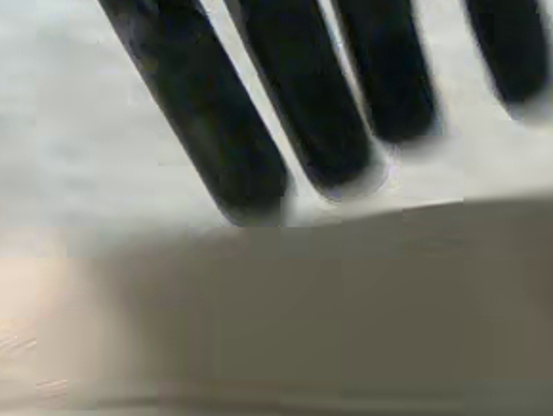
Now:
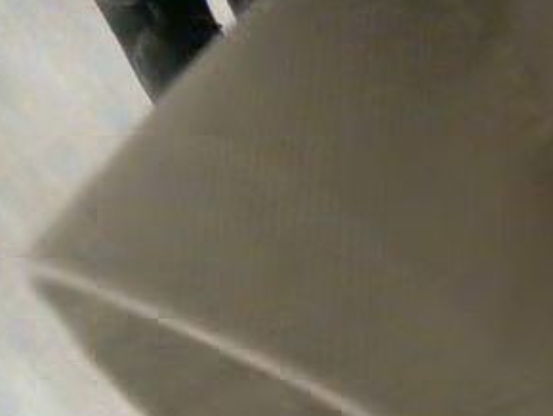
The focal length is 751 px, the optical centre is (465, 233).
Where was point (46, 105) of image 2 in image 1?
out of view
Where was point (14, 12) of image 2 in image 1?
out of view
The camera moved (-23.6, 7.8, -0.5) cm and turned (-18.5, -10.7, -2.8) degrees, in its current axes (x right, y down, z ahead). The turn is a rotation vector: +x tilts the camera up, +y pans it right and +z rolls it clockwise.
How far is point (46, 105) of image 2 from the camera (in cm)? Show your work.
In image 1: out of view, so can't triangulate
Depth ≈ 50.1 cm
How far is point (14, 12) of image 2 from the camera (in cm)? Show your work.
In image 1: out of view, so can't triangulate
Depth ≈ 49.0 cm
